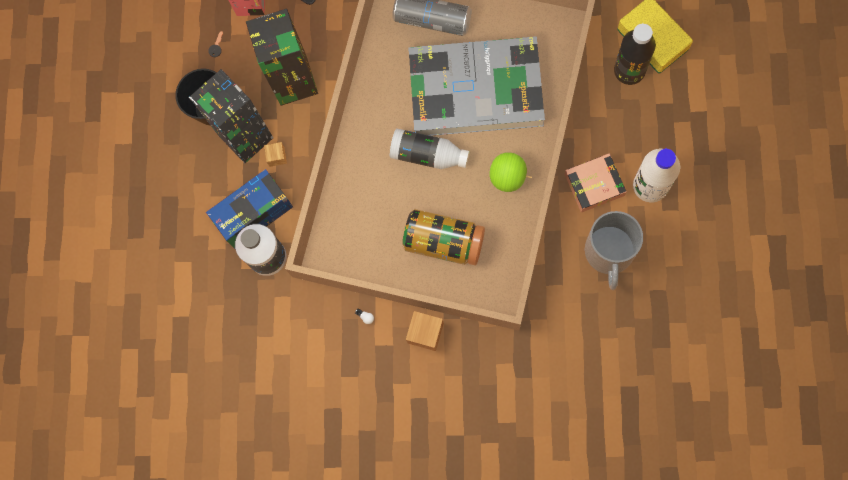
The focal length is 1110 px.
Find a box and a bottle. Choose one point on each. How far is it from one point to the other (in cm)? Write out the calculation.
Box: at (249, 207), depth ≈ 187.0 cm
Bottle: at (656, 175), depth ≈ 178.5 cm
Gap in the image plane ≈ 67.0 cm
Depth gap = 187.0 − 178.5 = 8.5 cm
Distance = √(gap in the image plane² + depth gap²) = √(67.0² + 8.5²) = 67.5 cm
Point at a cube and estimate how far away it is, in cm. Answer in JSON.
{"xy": [275, 154], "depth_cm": 193.1}
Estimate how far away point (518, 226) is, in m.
1.909
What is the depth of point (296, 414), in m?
1.862
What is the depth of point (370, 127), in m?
1.962
